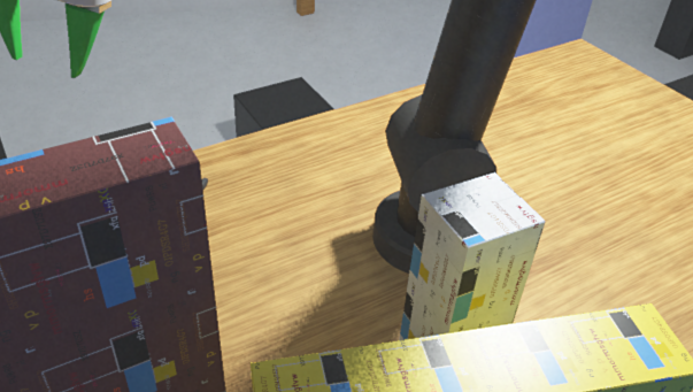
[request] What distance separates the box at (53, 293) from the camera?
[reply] 38.9 cm
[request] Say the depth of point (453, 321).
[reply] 52.4 cm
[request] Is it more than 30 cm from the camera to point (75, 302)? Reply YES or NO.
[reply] YES
